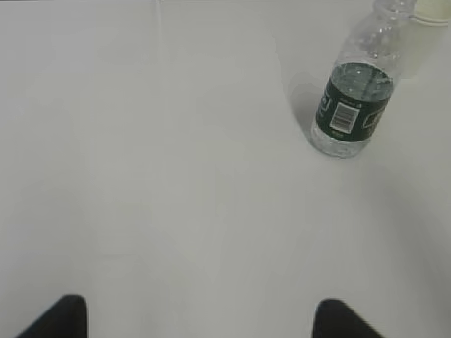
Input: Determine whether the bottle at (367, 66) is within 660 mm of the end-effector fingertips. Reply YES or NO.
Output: YES
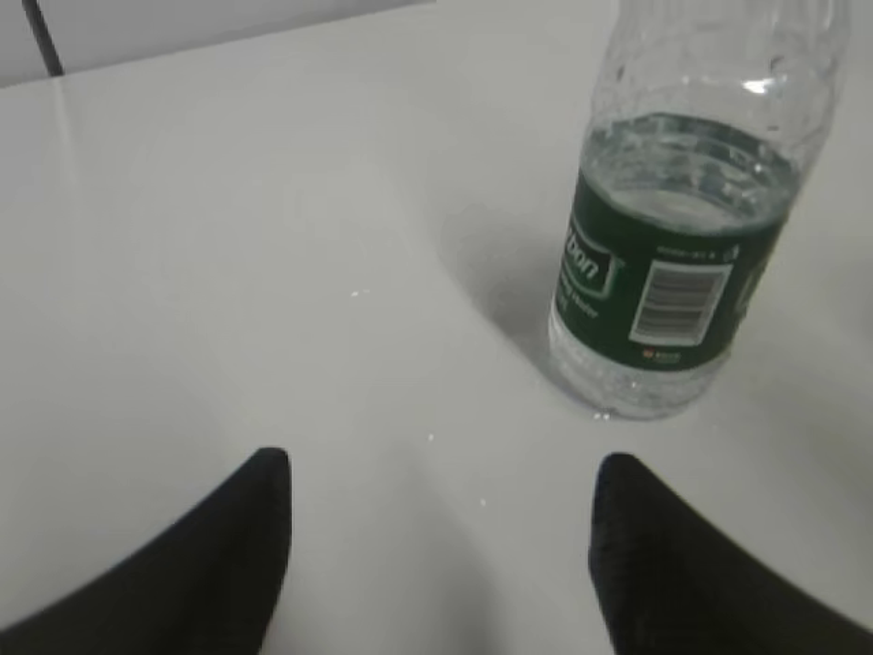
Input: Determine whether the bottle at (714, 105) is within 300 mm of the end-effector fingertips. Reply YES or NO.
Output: YES
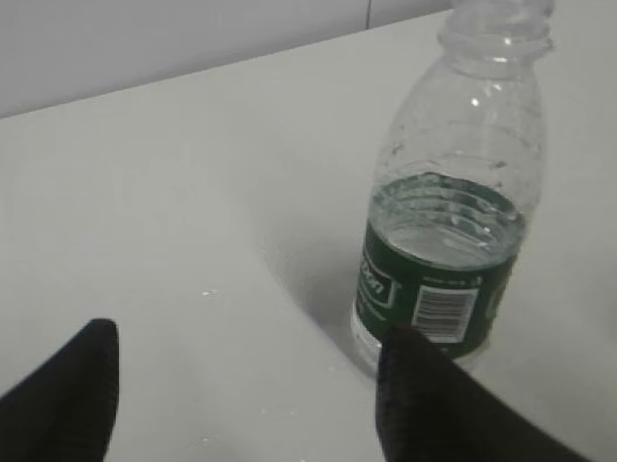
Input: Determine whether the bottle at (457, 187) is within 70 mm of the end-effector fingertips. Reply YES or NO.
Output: NO
